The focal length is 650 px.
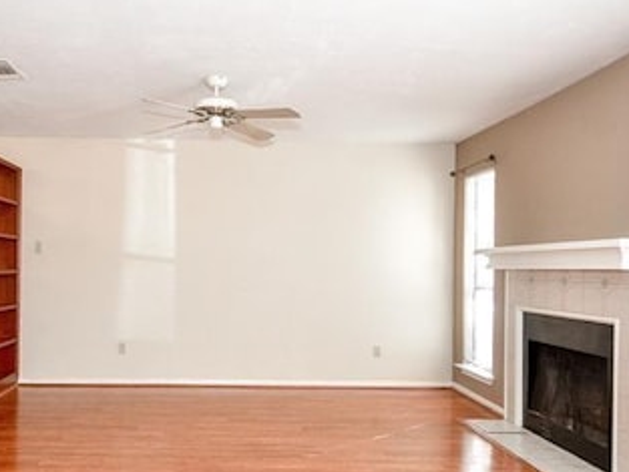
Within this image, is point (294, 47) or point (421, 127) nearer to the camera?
point (294, 47)

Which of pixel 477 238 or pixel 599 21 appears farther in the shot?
pixel 477 238

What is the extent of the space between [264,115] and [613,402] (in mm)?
2733

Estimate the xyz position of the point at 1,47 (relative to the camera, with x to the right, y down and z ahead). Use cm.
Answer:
(-186, -112, 373)

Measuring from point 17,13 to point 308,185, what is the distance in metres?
3.94

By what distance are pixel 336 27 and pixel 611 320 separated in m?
2.40

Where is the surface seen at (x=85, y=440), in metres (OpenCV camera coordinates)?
(-1.63, 1.45, 4.44)

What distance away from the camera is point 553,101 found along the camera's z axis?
5.07m

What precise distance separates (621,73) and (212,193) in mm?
3845

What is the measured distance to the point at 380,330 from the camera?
6.91 metres

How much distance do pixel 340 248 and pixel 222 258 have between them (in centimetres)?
124

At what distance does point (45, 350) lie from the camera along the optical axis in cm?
641

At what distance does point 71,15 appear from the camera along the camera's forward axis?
326 cm

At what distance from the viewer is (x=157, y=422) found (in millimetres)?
5052

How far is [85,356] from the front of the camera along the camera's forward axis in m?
6.45

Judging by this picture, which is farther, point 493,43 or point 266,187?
point 266,187

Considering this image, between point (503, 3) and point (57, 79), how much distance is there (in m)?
2.91

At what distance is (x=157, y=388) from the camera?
6.39m

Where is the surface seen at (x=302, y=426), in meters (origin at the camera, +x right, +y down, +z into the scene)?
(-0.11, 1.50, 5.10)

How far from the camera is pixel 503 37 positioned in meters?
3.76

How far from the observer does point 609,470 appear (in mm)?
4117
